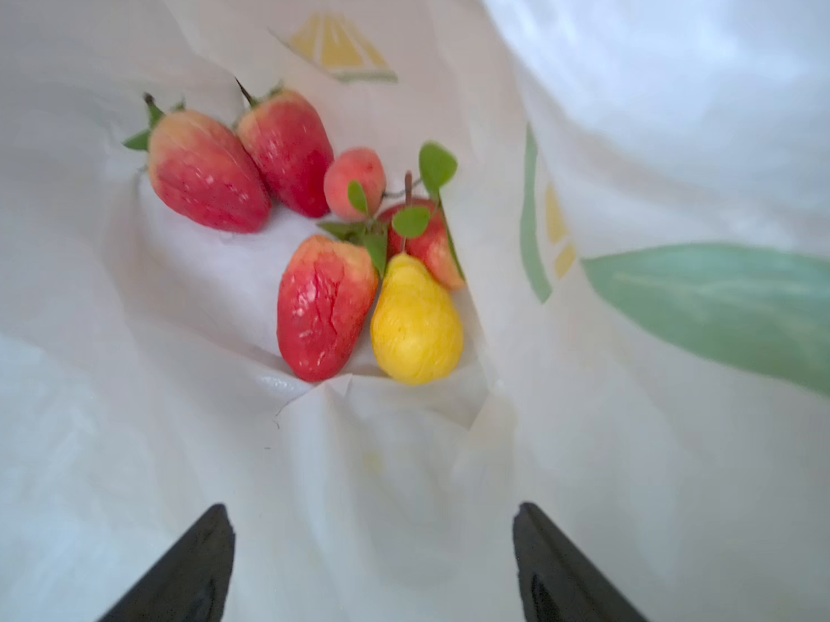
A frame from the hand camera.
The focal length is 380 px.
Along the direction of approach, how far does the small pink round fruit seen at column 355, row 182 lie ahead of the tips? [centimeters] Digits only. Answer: 16.6
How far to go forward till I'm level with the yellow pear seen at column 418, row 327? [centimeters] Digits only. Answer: 10.5
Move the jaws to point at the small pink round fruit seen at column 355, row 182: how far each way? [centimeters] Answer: left by 0.8, up by 5.1
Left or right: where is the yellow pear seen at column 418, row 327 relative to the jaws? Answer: right
